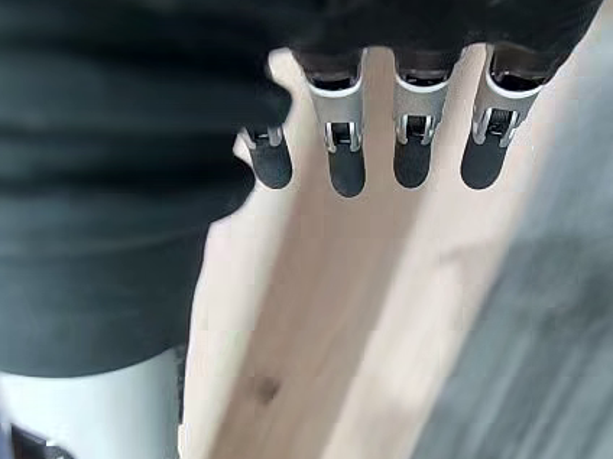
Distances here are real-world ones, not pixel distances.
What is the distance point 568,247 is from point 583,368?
0.514 feet

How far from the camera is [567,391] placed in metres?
0.56

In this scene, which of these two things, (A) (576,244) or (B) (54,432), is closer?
(B) (54,432)

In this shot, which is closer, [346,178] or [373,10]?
[373,10]

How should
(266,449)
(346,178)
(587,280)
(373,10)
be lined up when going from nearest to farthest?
(373,10)
(346,178)
(587,280)
(266,449)

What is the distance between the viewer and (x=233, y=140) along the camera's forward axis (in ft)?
0.21

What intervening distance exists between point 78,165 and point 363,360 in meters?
0.63

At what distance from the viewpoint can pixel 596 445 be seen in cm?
53.0

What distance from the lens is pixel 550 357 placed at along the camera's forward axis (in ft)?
1.88

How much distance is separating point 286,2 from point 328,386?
65.1 cm

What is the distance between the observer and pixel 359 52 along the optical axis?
0.09 meters

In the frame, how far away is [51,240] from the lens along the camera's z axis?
0.144 feet

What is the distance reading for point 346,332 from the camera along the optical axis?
64.7cm

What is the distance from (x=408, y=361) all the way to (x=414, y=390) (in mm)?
41

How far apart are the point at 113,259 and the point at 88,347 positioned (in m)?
0.01

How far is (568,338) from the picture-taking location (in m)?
0.56

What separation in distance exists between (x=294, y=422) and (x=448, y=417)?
23.2cm

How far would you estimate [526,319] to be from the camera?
59.4 centimetres

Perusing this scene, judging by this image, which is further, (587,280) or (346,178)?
(587,280)

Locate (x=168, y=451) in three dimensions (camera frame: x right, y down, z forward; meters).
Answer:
(-0.021, 0.034, 0.067)

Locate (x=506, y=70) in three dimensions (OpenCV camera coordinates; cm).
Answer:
(5.1, -4.0, 12.1)

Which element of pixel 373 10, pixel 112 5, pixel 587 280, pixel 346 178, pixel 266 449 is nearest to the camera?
pixel 112 5

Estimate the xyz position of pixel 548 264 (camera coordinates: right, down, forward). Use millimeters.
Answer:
(321, 47, 590)
